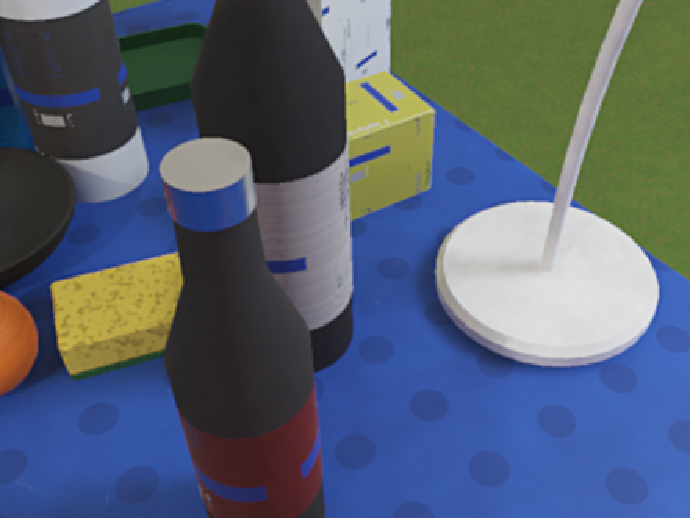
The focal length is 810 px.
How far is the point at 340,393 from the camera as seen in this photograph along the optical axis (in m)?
0.49

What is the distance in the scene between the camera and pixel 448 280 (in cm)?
53.2

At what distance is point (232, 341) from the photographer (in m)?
0.31

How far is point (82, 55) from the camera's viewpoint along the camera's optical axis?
0.55m

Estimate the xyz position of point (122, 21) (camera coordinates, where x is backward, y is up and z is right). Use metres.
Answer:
(-0.847, 0.244, -0.227)

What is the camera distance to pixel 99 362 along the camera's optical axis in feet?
1.64

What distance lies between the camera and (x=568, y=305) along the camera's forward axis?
51.2 cm

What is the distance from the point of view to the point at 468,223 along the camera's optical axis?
57.4 cm

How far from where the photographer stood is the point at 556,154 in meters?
1.69

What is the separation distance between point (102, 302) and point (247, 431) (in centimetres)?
21.4

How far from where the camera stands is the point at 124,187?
2.078ft

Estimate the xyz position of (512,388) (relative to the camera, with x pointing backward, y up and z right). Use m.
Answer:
(-0.488, -0.079, 0.103)

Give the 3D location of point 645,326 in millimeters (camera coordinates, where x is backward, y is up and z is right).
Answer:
(-504, -43, 192)
